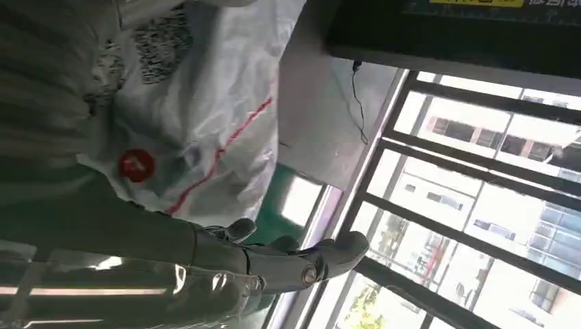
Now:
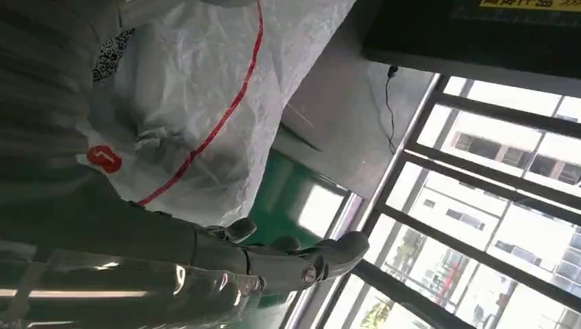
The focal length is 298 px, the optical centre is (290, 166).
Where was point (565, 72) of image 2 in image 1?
[506, 64]
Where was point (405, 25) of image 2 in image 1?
[364, 21]
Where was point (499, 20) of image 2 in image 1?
[447, 15]
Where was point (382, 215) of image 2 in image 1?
[364, 203]
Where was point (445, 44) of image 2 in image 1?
[401, 39]
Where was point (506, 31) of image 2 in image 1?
[454, 26]
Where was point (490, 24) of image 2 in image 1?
[440, 19]
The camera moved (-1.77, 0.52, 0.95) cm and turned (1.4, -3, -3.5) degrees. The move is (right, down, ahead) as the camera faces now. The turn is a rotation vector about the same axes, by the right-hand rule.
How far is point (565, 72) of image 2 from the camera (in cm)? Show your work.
Match in image 1: (506, 64)
Lens distortion: small
With the camera's turn undone = (506, 64) rotated by (-1.4, 3, 3.5) degrees = (535, 82)
Shift in x = 535 - 565 = -30 px
Pixels from centre = 535 - 290 = 245 px
Depth = (focal length × move right - pixels from centre × move ahead) / shift = (298 × (-1.77) - 245 × 0.95) / (-30) = (-527.46 - 232.75) / (-30) = -760.21 / (-30) = 25.3 cm
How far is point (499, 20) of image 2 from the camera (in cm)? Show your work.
Match in image 1: (447, 15)
Lens distortion: small
With the camera's turn undone = (447, 15) rotated by (-1.4, 3, 3.5) degrees = (474, 30)
Shift in x = 474 - 499 = -25 px
Pixels from centre = 474 - 290 = 184 px
Depth = (focal length × move right - pixels from centre × move ahead) / shift = (298 × (-1.77) - 184 × 0.95) / (-25) = (-527.46 - 174.8) / (-25) = -702.26 / (-25) = 28.1 cm
